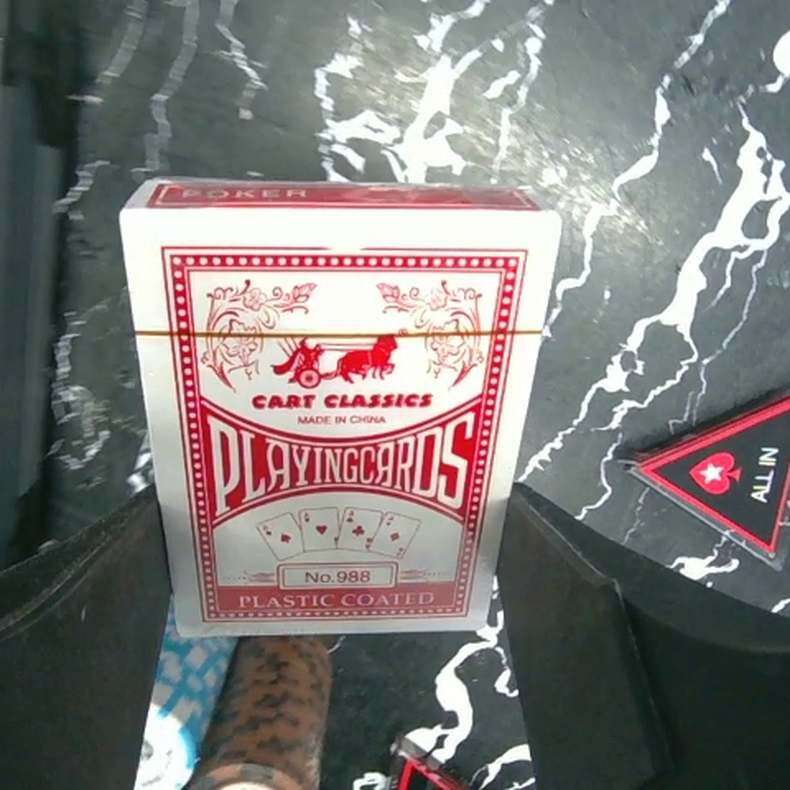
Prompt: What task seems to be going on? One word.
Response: Grasping

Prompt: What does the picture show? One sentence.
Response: A gripper is at a red and white pack of playing cards over a black marbled surface with poker chips and an "ALL IN" marker.

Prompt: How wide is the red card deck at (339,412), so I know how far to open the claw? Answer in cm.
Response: roughly 6 cm

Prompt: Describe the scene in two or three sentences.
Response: A red and white box of playing cards is held between two dark gripper fingers above a black surface with white marble-like veins. Stacks of blue-and-white and brown poker chips lie below it. A black triangular "ALL IN" marker with a red border sits to the right, and part of another red-edged black item shows at the bottom.

